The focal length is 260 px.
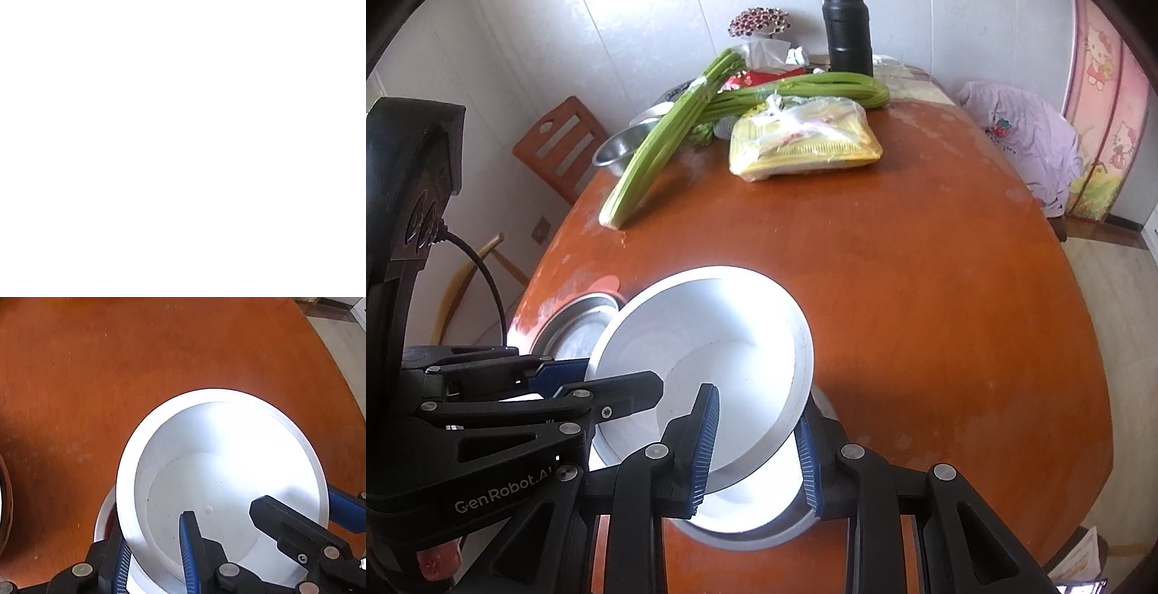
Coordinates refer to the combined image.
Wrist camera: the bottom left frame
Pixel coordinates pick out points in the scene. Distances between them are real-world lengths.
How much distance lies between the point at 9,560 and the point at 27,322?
284 mm

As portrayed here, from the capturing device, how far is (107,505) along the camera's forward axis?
0.192 m

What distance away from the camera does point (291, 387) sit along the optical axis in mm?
362

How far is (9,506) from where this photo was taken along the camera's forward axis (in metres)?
0.176

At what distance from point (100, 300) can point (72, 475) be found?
245 mm

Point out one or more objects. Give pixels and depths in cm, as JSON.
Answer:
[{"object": "white bowl", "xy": [231, 469], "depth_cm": 16.4}]

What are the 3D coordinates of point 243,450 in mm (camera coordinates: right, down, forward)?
(37, 3, 158)

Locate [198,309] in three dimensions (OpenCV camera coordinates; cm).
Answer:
(2.7, -20.5, 36.1)

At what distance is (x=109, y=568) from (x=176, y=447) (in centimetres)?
8.3

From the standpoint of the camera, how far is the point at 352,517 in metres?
0.118

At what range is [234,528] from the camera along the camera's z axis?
0.153 m

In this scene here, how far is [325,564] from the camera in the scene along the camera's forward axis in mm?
81

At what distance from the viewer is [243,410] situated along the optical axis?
0.456 feet

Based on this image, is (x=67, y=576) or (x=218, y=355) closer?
(x=67, y=576)

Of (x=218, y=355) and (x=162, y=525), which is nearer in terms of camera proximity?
(x=162, y=525)

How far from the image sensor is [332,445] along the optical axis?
1.152ft

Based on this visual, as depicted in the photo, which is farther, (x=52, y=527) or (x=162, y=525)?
(x=52, y=527)

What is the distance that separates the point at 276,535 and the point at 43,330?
1.067 feet
